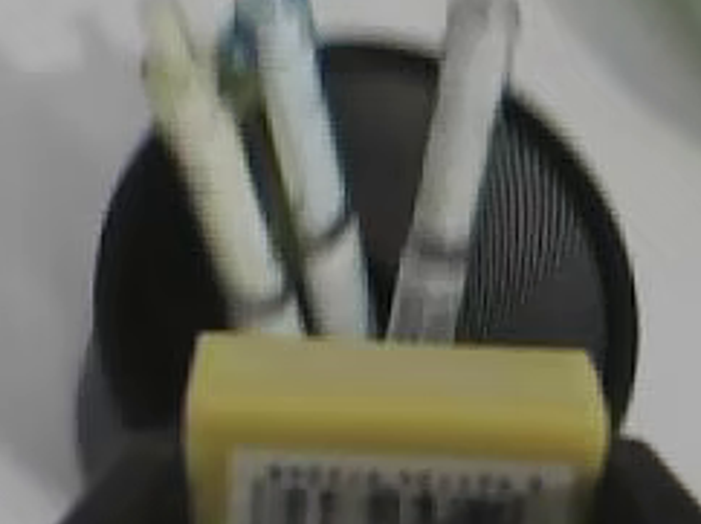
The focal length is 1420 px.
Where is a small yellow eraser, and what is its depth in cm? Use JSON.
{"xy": [389, 487], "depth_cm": 10.7}
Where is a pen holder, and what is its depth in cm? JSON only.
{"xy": [548, 267], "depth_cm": 22.5}
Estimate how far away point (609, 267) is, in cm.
22.2
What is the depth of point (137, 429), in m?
0.200
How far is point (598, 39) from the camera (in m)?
0.348
